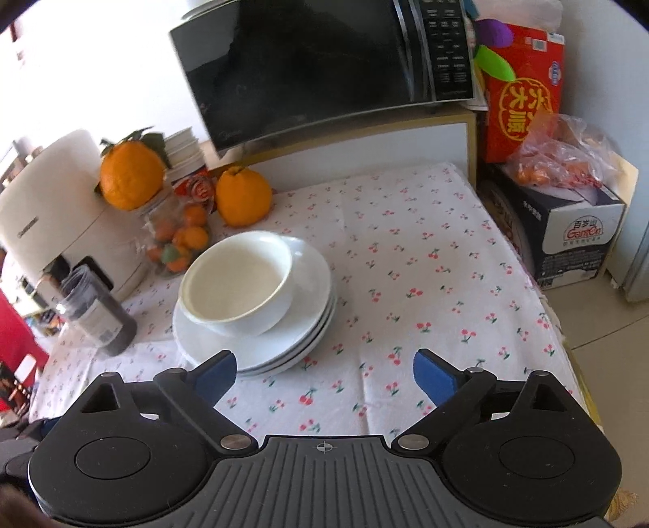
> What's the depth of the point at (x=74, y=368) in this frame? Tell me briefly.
Relative to the camera, the point at (x=74, y=368) sits at a depth of 34.9 centimeters.
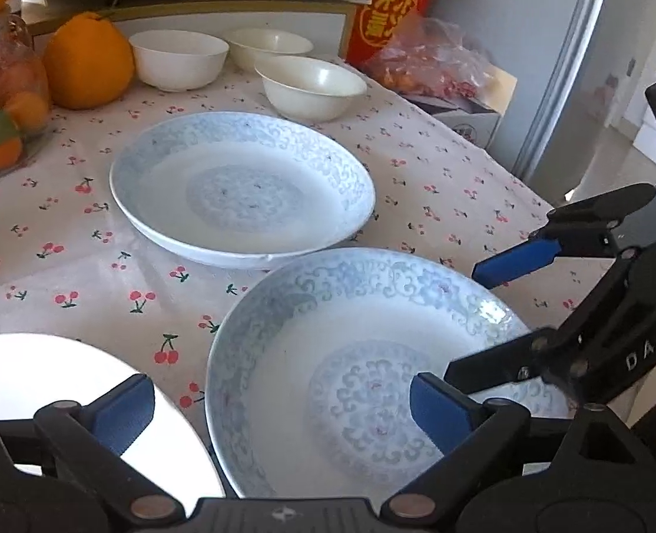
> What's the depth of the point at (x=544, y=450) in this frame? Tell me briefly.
Relative to the camera, the point at (x=544, y=450) sits at a depth of 8.3 centimeters.
